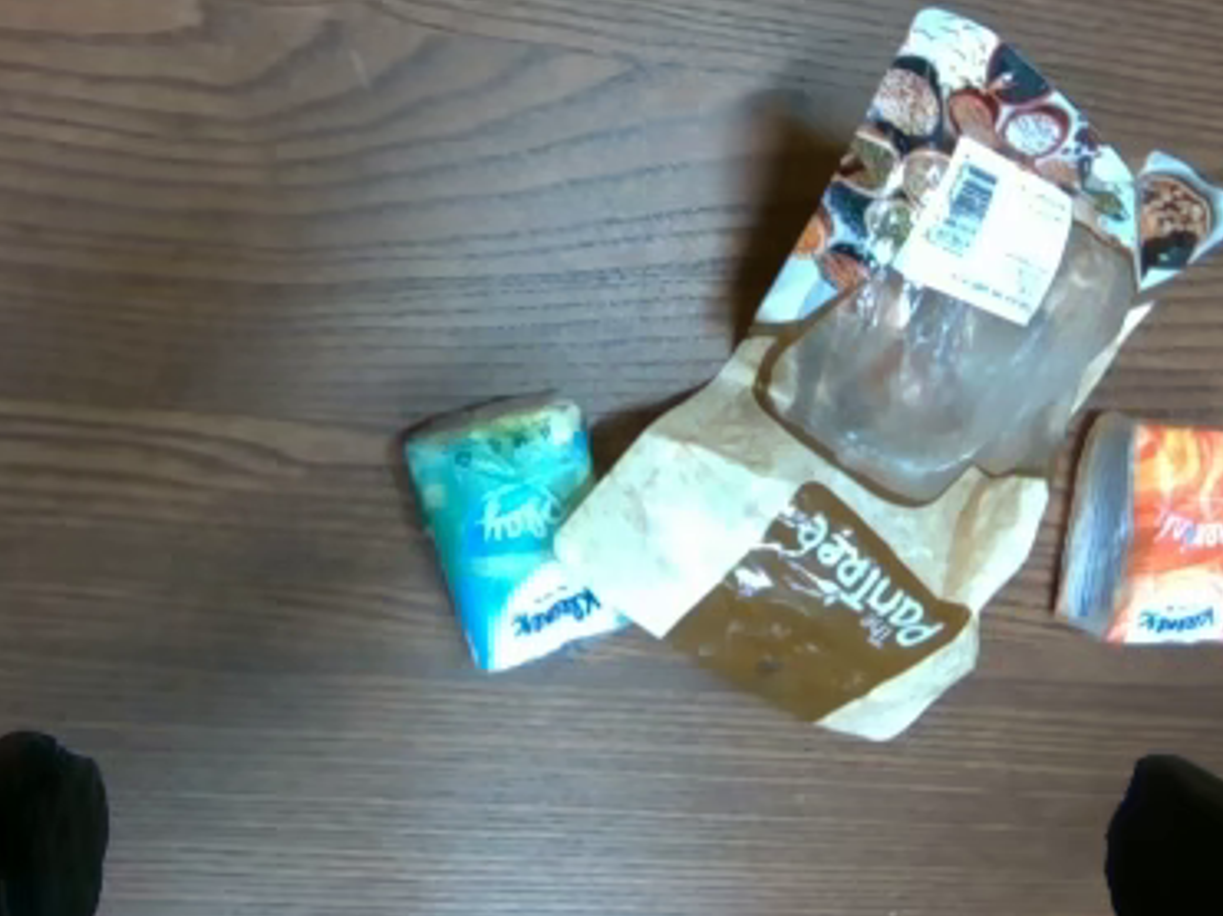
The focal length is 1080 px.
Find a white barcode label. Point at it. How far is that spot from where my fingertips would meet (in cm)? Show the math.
Where the fingertips would meet: pixel (589, 802), depth ≈ 9.5 cm
White barcode label: pixel (993, 219), depth ≈ 29.2 cm
Forward = object depth − fingertip depth = 29.2 − 9.5 = 19.7 cm
Right of the fingertips ≈ 10.9 cm
Down from the fingertips ≈ -9.0 cm
Total distance = √(forward² + right² + down²) = √(19.7² + 10.9² + (-9.0)²) = 24.2 cm
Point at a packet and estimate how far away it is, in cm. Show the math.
Position in the image: (502, 462)
Edge pixels: (485, 407), (552, 649)
Size in pixels = √((552 − 485)² + (649 − 407)²) = 251 px
Real size ≈ 7.5 cm
Distance from the camera = focal length × real size ÷ size in pixels = 1080 × 7.5 ÷ 251 = 32.3 cm
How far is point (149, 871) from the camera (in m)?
0.334
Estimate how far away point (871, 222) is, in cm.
29.4
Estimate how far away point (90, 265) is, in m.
0.312
